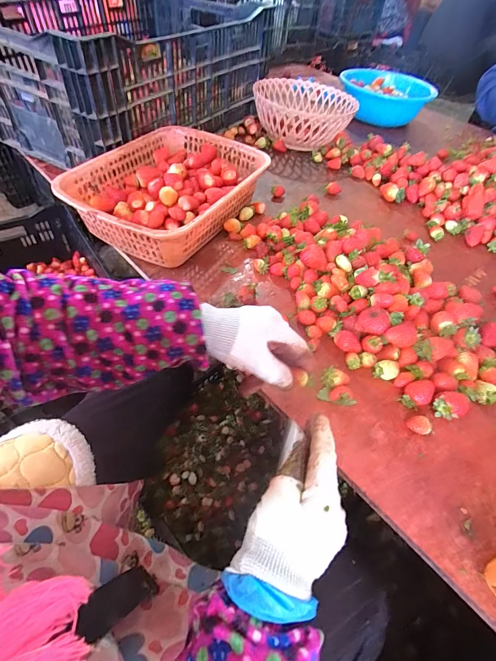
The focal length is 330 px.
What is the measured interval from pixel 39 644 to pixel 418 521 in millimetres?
322

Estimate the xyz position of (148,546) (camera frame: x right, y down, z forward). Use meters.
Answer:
(-0.121, 0.262, 0.404)

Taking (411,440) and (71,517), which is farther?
(411,440)

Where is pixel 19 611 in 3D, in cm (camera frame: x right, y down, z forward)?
(-9.8, 12.0, 14.2)

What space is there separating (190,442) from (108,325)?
0.419 metres

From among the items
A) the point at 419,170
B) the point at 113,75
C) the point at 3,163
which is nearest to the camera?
the point at 113,75

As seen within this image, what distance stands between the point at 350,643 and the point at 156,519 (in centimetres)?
34.3

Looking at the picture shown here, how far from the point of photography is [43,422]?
403 millimetres

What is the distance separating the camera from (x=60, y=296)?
11.42 inches

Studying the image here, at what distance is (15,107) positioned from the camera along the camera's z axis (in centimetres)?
66.3

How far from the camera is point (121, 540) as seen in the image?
1.227 feet

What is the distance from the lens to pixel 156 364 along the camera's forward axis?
310 mm

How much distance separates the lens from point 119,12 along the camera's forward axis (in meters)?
0.868

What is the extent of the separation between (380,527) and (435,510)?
50.6 centimetres

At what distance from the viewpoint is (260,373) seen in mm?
309

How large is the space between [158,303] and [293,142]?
27.89 inches

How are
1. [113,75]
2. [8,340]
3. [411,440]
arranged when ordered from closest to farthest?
[8,340] → [411,440] → [113,75]

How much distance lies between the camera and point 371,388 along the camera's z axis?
0.419 metres

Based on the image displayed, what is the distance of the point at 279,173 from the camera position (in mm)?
771

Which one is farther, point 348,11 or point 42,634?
point 348,11

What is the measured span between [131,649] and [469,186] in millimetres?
884

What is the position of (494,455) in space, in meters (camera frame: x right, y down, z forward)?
(0.279, 0.142, 0.378)

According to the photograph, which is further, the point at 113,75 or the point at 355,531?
the point at 355,531
